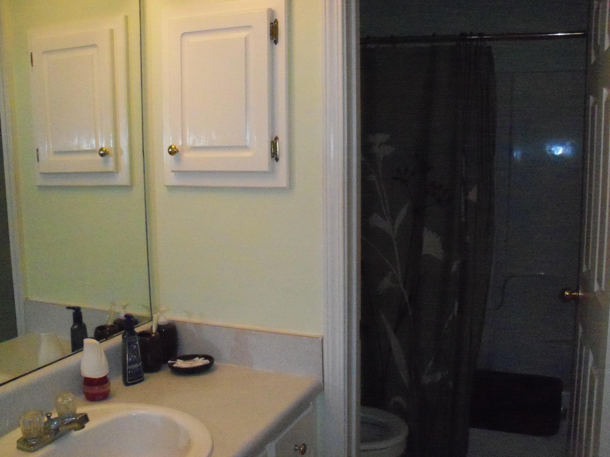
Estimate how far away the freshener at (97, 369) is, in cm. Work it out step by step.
Opposite edges: (91, 338), (97, 400)
True span ≈ 15.8 cm
Apparent span = √((97 - 91)² + (400 - 338)²) = 62 px
Focal length ≈ 620 px
Distance from the camera = focal length · true span / apparent span = 620 · 15.8 / 62 = 158.0 cm
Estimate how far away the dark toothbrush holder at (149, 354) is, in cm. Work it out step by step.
Opposite edges: (147, 330), (154, 372)
True span ≈ 12.2 cm
Apparent span = √((154 - 147)² + (372 - 330)²) = 43 px
Distance from the camera = focal length · true span / apparent span = 620 · 12.2 / 43 = 175.9 cm
